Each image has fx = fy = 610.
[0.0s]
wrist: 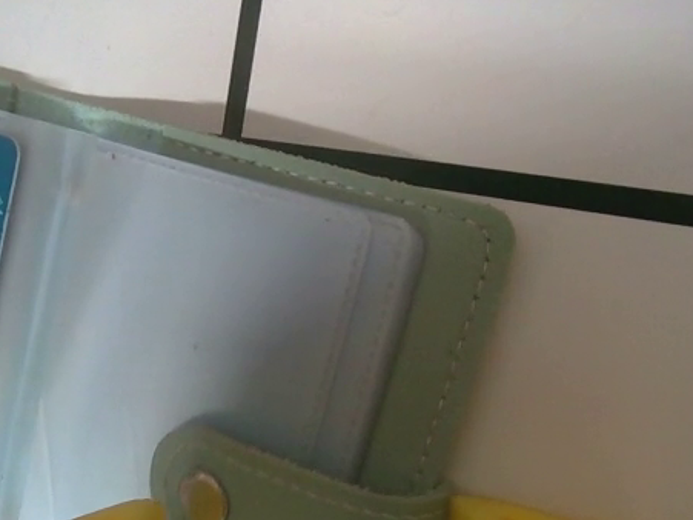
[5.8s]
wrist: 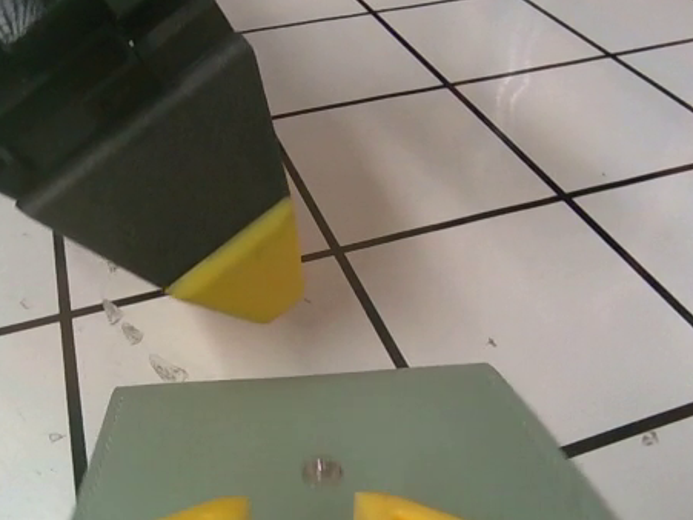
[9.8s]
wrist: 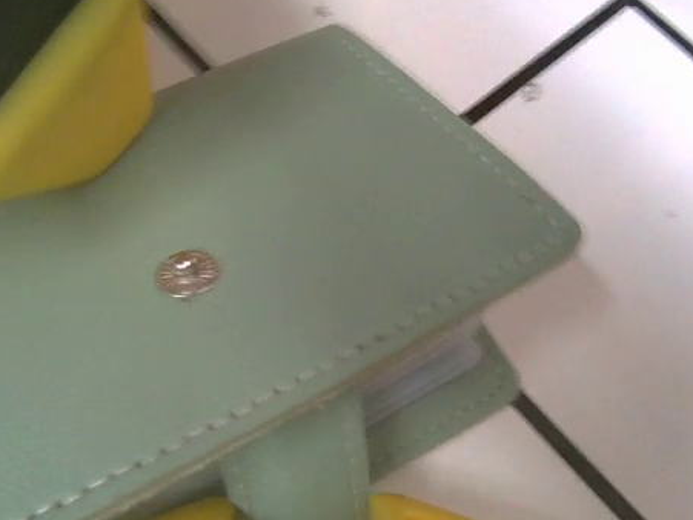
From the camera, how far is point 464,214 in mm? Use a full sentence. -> The estimated depth of point 464,214 from the camera is 87 mm.
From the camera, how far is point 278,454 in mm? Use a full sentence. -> Relative to the camera, point 278,454 sits at a depth of 78 mm.
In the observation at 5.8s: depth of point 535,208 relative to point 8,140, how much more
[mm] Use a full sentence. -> Along the depth axis, point 535,208 lies beyond point 8,140 by 130 mm.
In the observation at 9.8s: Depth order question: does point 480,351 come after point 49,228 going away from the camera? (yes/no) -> Yes
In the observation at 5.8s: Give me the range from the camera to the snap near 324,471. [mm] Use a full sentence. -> Looking through the camera, the snap near 324,471 is about 132 mm away.
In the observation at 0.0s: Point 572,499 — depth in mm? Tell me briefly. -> Along the camera's viewing axis, point 572,499 is 86 mm out.
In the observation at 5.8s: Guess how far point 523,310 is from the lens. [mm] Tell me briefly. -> The z-distance from the camera to point 523,310 is 212 mm.
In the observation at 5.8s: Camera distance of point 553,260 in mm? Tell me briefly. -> The photo places point 553,260 at a depth of 231 mm.
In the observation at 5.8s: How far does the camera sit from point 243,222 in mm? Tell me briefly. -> The depth at point 243,222 is 134 mm.
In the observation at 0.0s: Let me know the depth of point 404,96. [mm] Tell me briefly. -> By my estimate, point 404,96 is 94 mm from the camera.
